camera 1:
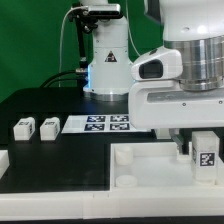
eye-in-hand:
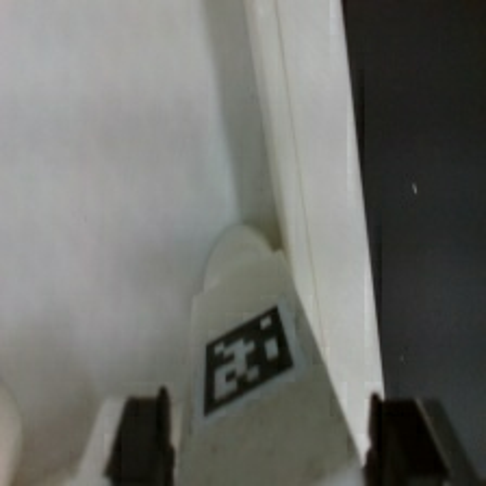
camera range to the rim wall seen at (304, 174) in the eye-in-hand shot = 117 mm
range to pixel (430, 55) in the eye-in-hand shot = 145 mm
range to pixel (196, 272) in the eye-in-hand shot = 145 mm
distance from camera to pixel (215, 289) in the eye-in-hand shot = 111 mm
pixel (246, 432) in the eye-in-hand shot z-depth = 70 mm
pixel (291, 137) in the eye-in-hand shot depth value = 115 mm
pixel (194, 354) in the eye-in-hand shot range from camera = 89 mm
